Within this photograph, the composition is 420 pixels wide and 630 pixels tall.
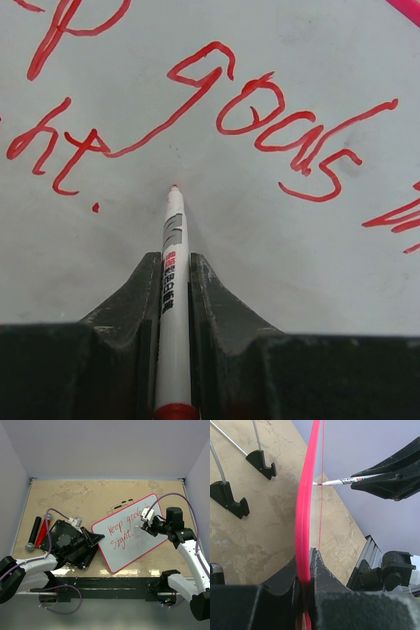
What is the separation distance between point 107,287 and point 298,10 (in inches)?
6.86

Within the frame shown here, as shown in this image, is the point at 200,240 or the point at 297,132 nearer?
the point at 297,132

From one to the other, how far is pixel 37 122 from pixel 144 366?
0.142m

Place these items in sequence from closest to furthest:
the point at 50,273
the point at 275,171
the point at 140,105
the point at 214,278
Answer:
the point at 214,278 < the point at 140,105 < the point at 275,171 < the point at 50,273

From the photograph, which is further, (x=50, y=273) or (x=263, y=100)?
(x=50, y=273)

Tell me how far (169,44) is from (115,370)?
0.494ft

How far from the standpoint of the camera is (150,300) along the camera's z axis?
0.096 metres

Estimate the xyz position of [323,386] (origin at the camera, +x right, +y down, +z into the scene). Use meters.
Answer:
(0.010, 0.015, 0.032)

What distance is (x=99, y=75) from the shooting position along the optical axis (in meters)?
0.167

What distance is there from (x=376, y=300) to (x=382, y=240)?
4.3cm

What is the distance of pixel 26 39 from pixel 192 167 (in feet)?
0.308

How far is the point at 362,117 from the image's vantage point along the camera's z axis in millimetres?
186

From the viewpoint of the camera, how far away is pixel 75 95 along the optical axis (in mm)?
170

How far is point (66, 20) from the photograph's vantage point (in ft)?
0.511

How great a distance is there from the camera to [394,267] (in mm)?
229

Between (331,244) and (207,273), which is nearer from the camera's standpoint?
(207,273)

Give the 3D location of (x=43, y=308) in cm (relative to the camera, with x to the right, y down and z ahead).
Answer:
(-10.4, 6.2, 22.7)

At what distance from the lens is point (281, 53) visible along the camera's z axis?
170mm

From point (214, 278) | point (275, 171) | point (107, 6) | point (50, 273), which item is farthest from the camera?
point (50, 273)

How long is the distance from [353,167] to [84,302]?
172 mm

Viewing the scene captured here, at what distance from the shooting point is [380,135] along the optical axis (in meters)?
0.191

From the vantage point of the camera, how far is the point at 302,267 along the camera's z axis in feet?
0.736

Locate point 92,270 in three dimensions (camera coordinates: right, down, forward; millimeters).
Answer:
(-69, 35, 217)
